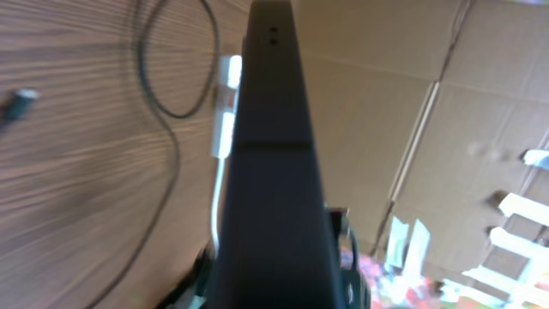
Tell me the distance from the viewpoint to the spot at (119, 287).
A) 0.423 m B) 2.030 m C) 0.926 m D) 0.193 m
Answer: A
How do the spot at (63, 122) and the spot at (452, 131) compare, which is closer to the camera?
A) the spot at (63, 122) B) the spot at (452, 131)
Answer: A
Find the depth of the spot at (395, 128).
A) 1.750 m B) 0.822 m
Answer: B
Looking at this photo, would you say the spot at (151, 108) is nearer to the camera than the spot at (160, 245)?
A) No B) Yes
Answer: B
The spot at (489, 189): less than 2 m from camera?
A) Yes B) No
Answer: A
